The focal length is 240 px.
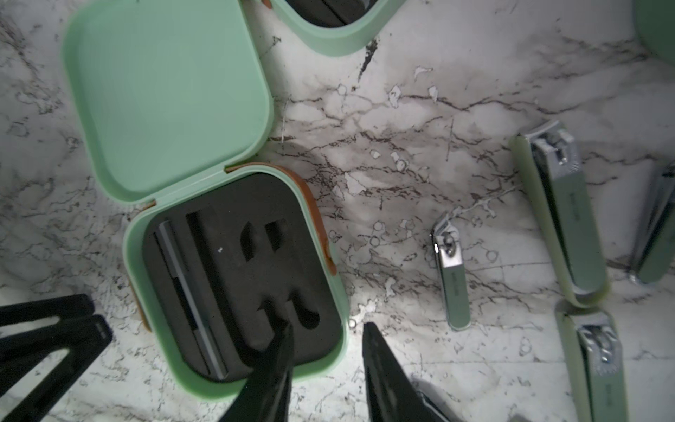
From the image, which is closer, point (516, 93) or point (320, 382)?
point (516, 93)

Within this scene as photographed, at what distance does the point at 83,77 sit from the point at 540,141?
0.251 metres

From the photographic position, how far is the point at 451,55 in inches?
4.58

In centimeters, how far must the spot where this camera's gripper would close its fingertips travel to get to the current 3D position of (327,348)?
4.0

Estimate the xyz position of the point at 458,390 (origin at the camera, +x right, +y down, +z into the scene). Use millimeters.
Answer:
(73, 98, 133)

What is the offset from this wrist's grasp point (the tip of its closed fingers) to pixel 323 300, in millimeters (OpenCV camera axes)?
(-4, -4, 29)

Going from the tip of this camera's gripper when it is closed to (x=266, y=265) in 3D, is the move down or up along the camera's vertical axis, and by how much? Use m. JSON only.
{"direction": "up", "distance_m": 0.020}

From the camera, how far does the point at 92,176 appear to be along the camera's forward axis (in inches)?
5.83

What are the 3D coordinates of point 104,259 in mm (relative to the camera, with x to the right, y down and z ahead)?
(-146, 33, 153)

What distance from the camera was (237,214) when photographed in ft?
0.409

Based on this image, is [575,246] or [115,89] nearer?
[575,246]

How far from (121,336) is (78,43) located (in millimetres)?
172

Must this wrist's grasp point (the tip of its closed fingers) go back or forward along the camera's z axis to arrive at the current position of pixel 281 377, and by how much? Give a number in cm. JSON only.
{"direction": "back", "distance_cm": 2.1}

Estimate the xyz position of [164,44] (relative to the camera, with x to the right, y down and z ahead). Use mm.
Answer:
(-93, -84, 133)

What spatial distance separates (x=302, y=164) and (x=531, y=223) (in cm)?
12.2

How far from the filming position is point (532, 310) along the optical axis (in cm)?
12.5

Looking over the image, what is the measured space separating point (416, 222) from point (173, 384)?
0.183m

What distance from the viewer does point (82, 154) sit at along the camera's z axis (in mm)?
147

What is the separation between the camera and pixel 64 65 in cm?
14.0

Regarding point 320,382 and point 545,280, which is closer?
point 545,280

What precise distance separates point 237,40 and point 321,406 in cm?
20.4

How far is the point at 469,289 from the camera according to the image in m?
0.127

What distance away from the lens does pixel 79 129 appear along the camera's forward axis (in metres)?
0.145

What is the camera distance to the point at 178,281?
0.445ft

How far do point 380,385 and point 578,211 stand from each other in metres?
0.116
